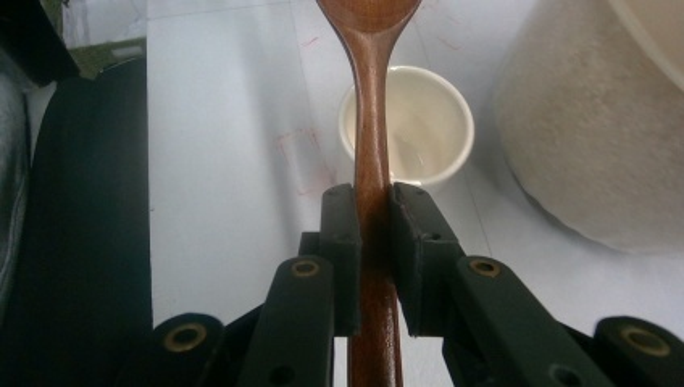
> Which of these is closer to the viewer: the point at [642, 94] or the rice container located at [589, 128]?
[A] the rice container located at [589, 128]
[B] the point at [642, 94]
B
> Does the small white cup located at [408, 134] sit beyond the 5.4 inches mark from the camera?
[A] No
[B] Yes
B
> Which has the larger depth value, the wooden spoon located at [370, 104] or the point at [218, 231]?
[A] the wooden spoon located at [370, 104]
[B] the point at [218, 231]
B
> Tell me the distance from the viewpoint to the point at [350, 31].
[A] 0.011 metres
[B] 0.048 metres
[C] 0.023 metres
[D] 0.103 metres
D
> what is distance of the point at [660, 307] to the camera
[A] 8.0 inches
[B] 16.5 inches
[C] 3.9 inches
A
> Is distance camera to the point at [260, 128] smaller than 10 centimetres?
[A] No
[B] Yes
A
